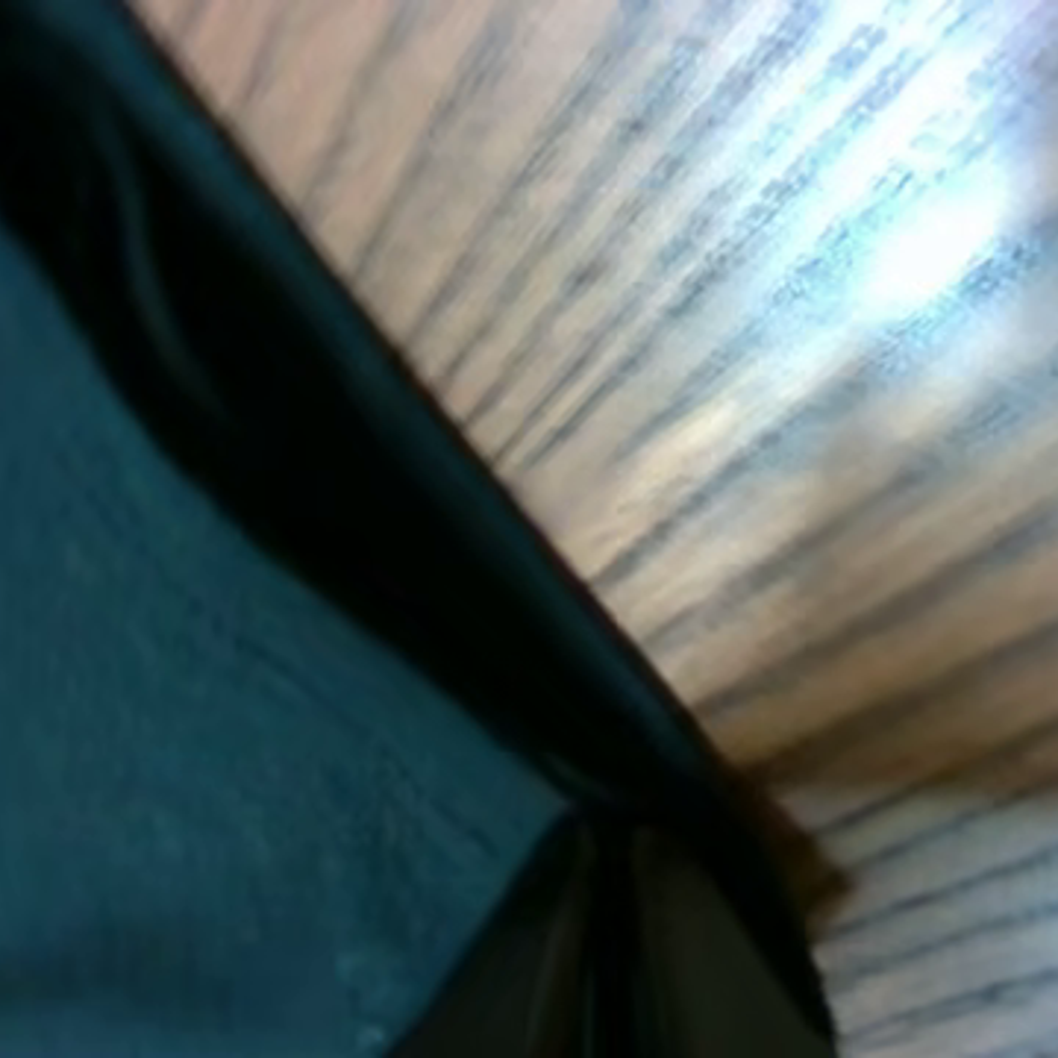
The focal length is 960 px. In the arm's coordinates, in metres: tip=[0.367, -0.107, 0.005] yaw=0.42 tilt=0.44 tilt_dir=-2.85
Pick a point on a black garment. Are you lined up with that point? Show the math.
Black garment: at (163, 692)
Spot straight below the gripper: (654, 804)
Offset right in the picture ≈ -0.077 m
Offset up in the picture ≈ -0.006 m, after correcting for the viewing angle (in raw pixels, the point is above the landing spot)
Picture right, in the arm's axes = (cos(yaw), sin(yaw)) = (cos(0.42), sin(0.42)) = (0.913, 0.408)
Picture up, in the arm's axes = (-sin(yaw), cos(yaw)) = (-0.408, 0.913)
Move = offset right * picture right + offset up * picture up = -0.077 * (0.913, 0.408) + (-0.006) * (-0.408, 0.913) = (-0.068, -0.037) m
Goal = tip + move = (0.367, -0.107) + (-0.068, -0.037) = (0.299, -0.144) m
Distance to move = sqrt((-0.068)^2 + (-0.037)^2) = 0.077 m
Lined up (within 0.02 m)? 0.077 >= 0.02, so no
